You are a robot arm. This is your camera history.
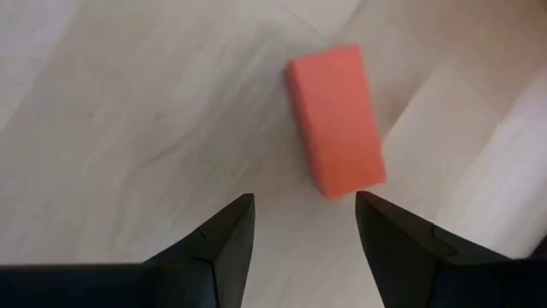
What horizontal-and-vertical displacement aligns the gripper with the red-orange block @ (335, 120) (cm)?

right 1.4 cm and up 2.9 cm

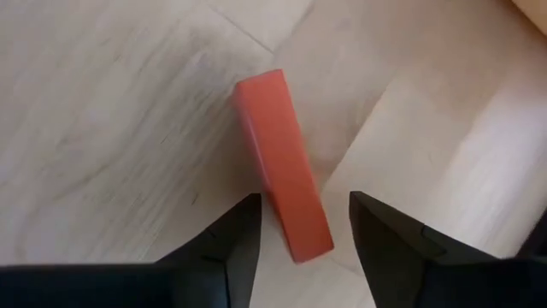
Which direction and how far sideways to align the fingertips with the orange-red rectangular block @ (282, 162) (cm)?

left 0.8 cm

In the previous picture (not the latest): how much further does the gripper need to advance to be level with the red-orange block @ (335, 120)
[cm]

around 1.4 cm

